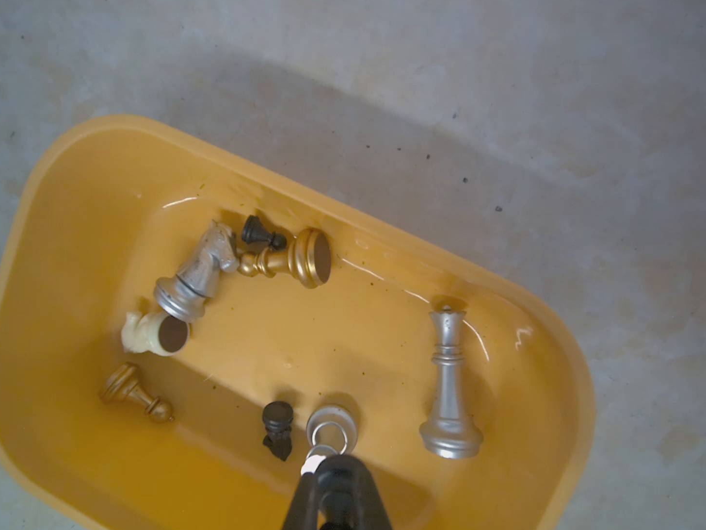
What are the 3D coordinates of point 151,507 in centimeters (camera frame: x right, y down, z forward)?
(-9.9, 11.1, 14.8)

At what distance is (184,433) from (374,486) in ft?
0.542

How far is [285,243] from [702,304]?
22.4 centimetres

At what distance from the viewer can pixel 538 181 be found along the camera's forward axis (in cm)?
18.5

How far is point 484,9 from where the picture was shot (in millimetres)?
188

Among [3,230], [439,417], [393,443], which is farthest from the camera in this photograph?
[3,230]

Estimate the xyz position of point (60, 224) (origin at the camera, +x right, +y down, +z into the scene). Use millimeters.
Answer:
(-136, -17, 146)

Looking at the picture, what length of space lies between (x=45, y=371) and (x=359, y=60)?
22.8cm

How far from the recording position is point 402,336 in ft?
0.615

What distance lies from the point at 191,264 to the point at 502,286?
15.6 cm

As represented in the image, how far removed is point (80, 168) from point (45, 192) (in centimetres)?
1.7

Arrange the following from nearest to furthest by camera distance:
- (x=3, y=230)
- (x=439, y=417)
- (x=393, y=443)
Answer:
(x=439, y=417) < (x=393, y=443) < (x=3, y=230)

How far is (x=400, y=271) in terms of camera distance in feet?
0.609

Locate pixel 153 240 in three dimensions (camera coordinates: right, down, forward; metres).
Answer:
(-0.123, -0.014, 0.196)

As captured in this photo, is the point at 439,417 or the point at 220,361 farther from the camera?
the point at 220,361

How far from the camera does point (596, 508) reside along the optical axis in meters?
0.182

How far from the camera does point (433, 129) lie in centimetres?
18.9

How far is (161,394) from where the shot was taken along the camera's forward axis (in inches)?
7.75

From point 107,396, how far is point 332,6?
0.246 m

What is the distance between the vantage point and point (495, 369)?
181mm

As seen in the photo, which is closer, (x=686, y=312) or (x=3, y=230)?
(x=686, y=312)

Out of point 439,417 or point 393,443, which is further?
point 393,443

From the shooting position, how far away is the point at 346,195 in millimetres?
193
